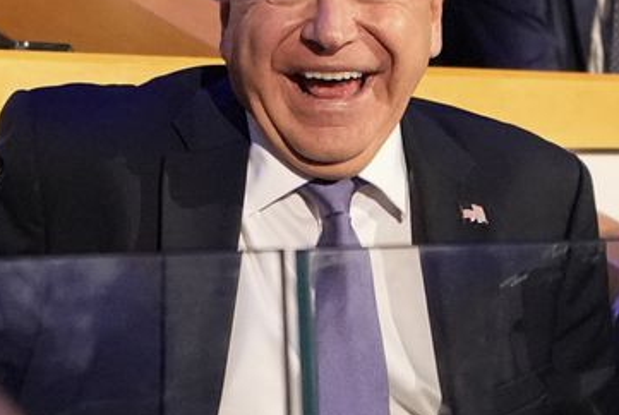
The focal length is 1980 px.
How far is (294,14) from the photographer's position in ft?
6.81

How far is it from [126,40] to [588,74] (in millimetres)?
790

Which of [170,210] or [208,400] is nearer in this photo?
[208,400]

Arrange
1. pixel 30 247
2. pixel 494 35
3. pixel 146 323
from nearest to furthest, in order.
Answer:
pixel 146 323 < pixel 30 247 < pixel 494 35

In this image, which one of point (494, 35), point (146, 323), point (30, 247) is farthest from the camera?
point (494, 35)

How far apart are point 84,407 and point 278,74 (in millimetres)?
1075

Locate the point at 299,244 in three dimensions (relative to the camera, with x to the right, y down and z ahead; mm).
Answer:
(-10, 37, 1969)

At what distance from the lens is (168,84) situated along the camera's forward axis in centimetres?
210

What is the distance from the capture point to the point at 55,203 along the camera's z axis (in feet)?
6.24

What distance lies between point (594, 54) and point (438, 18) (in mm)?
1652

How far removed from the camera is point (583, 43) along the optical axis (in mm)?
3784

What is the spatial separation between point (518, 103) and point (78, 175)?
1329 millimetres

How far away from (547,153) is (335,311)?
1102 mm

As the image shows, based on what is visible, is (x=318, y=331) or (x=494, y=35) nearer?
(x=318, y=331)

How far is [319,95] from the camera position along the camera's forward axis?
6.69 feet

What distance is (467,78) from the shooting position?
3040 mm

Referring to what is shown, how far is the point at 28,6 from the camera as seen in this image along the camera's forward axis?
145 inches

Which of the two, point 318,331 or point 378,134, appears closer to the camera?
point 318,331

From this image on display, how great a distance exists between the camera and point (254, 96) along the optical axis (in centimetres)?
207

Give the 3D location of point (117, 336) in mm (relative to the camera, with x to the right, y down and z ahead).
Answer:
(-101, 68, 1041)

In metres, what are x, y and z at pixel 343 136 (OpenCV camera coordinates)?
(0.04, -0.07, 2.04)

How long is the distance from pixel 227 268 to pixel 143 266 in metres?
0.04

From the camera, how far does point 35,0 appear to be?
366 centimetres
